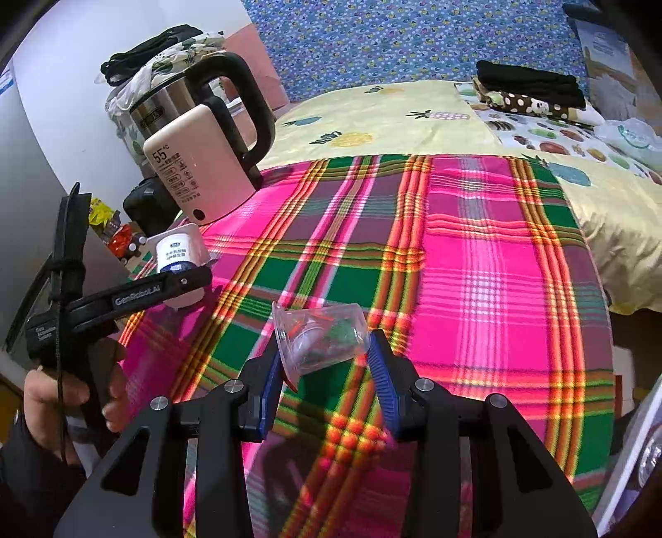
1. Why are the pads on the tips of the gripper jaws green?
They aren't green; the pads on the gripper tips are blue.
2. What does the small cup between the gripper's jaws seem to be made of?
It seems to be made of clear plastic.
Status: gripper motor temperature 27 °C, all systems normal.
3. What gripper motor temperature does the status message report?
The reported gripper motor temperature is 27 °C.
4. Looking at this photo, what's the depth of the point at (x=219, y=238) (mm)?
297 millimeters.
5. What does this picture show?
A black gripper holds a small clear cup over a table with a bright plaid cloth, with a kettle, a white bottle and a hand on the left and a bed behind.
